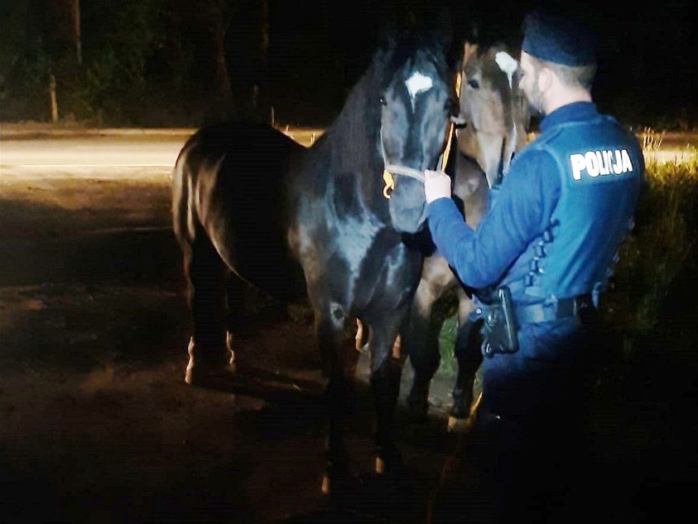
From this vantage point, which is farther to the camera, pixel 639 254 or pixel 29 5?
pixel 639 254

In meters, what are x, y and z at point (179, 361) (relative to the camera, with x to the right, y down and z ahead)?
(-1.22, 0.71, 5.17)

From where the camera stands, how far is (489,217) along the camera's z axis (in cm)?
220

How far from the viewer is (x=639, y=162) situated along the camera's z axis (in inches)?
91.4

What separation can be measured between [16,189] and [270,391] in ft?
9.01

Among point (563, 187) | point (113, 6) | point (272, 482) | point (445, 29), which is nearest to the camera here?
point (563, 187)

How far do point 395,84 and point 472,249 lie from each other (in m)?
0.92

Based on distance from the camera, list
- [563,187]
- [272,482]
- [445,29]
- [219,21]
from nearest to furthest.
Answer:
[563,187] → [445,29] → [272,482] → [219,21]

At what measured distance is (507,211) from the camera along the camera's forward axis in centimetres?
214

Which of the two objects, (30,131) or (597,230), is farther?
(30,131)

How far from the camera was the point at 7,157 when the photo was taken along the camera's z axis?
797 cm

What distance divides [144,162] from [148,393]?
8.32m

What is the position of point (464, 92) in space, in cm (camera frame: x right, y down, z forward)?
(60, -88, 377)

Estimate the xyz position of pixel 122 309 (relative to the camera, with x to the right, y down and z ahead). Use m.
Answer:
(-1.89, 0.40, 6.05)

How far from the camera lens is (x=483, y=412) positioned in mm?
2539

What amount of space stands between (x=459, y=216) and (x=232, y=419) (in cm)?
252

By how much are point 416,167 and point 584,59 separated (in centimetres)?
82

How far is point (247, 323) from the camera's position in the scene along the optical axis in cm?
600

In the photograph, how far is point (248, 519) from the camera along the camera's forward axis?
11.0ft

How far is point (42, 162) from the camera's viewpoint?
10768 millimetres

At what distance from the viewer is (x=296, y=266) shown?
3865mm

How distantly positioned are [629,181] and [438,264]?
193 cm

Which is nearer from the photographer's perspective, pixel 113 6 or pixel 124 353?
pixel 124 353
